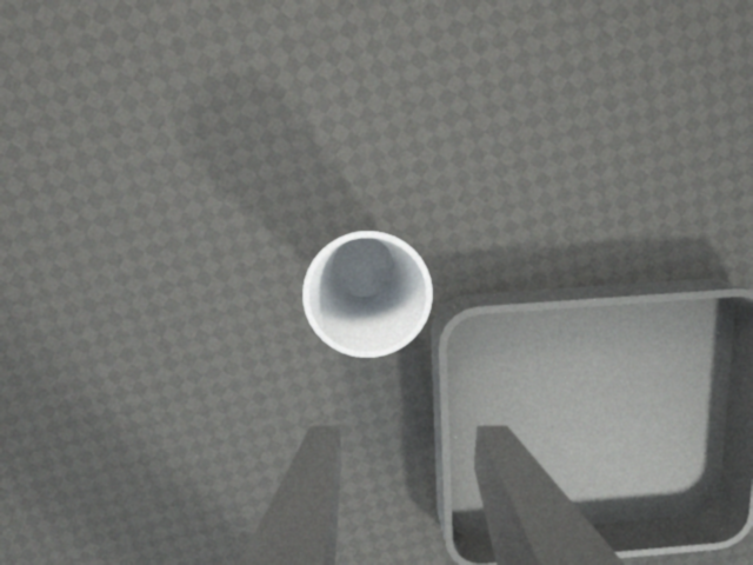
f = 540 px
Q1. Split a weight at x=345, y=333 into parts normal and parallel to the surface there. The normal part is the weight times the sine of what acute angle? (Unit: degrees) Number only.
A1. 7

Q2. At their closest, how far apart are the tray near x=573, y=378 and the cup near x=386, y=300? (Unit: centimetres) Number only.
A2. 3.9

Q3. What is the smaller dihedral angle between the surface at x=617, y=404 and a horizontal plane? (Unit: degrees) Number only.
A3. 0

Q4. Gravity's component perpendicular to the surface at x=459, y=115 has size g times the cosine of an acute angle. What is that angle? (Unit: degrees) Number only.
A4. 0

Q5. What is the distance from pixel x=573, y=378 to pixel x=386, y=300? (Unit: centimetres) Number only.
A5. 17.6

